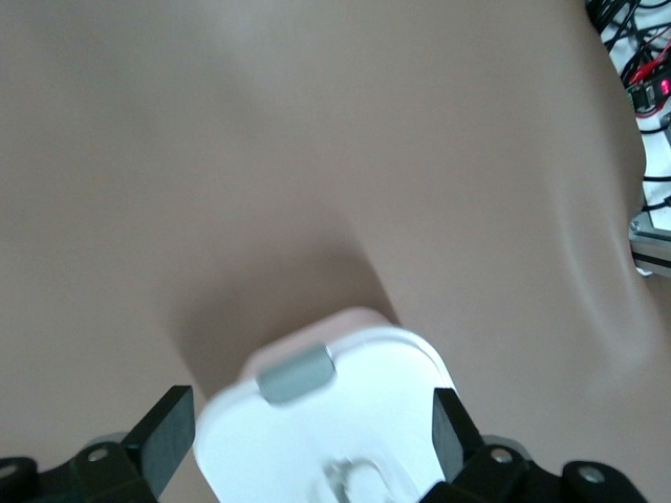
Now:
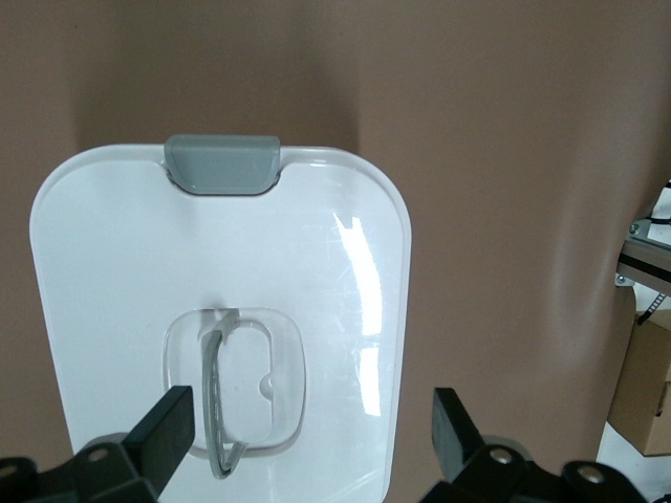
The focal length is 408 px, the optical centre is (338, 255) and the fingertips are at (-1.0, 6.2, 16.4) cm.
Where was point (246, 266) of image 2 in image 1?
[339, 429]
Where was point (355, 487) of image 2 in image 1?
out of view
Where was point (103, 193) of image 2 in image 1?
[233, 429]
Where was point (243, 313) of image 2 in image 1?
[352, 458]
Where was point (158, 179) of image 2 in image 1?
[262, 405]
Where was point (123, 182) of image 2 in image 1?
[242, 418]
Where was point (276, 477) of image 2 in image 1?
out of view
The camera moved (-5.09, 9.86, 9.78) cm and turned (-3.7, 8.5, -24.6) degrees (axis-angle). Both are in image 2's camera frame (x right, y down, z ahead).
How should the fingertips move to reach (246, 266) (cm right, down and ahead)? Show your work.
Match in image 1: (339, 429)
Lens distortion: small
With the camera's turn undone = (339, 429) rotated by (3.7, -8.5, 24.6) degrees = (213, 375)
Parallax in y = 375 − 266 = 109 px
Pixels from centre = 375 − 255 = 120 px
Depth = (focal length × move down − pixels from centre × move ahead) ÷ parallax = (408 × 9.86 − 120 × 9.78) ÷ 109 = (4022.88 − 1173.6) ÷ 109 = 2849.28 ÷ 109 = 26.1 cm
Right of the camera = (x − centre x) × depth ÷ focal length = (246 − 338) × 26.1 ÷ 408 = -5.9 cm
Down from the camera = (y − centre y) × depth ÷ focal length = (266 − 255) × 26.1 ÷ 408 = 0.7 cm
Offset = (right, down, depth) − fingertips = (-5.9, 0.7, 26.1) − (-1.0, 6.2, 16.4) = (-4.9, -5.5, 9.7) cm
Between the fingers? no
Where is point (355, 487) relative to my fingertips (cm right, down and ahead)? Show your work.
Match in image 1: out of view, so can't triangulate
Depth by eye ≈ 32.2 cm
Right of the camera ≈ 1.4 cm
Down from the camera ≈ 18.5 cm
Offset = (right, down, depth) − fingertips = (1.4, 18.5, 32.2) − (-1.0, 6.2, 16.4) = (2.4, 12.3, 15.8) cm
Between the fingers? no
